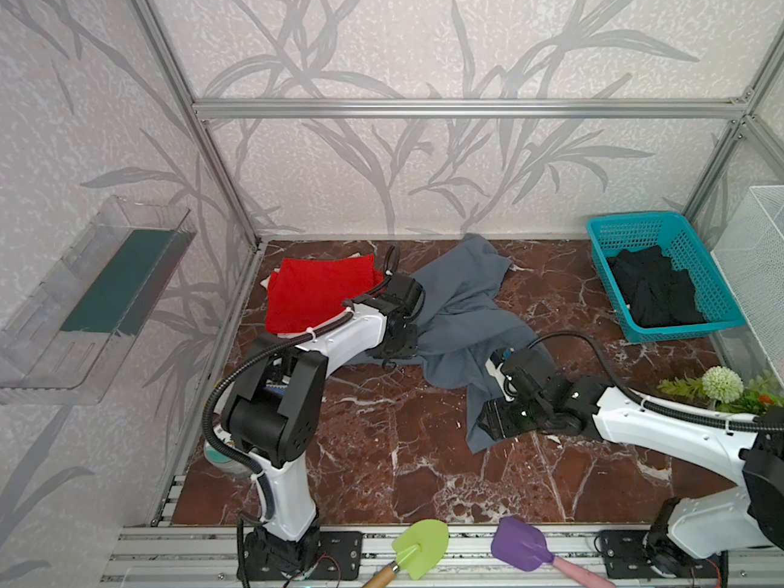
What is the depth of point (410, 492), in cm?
82.3
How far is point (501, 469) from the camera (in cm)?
84.9
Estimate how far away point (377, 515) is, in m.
0.795
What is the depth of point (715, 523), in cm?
55.7
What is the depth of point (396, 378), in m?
0.971
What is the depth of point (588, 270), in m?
1.185
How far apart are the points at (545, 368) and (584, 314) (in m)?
0.458
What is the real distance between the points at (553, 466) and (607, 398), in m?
0.333
